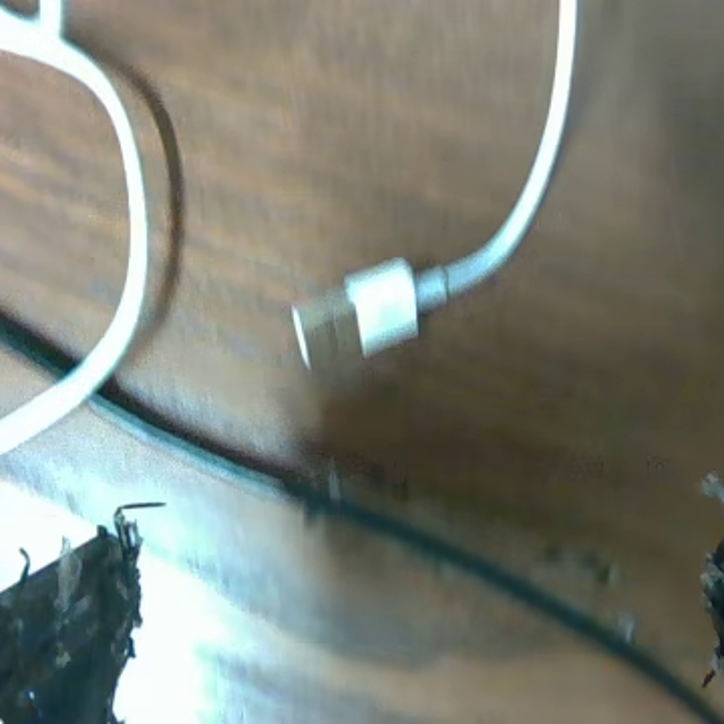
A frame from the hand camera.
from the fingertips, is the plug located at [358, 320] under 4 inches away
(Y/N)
Y.
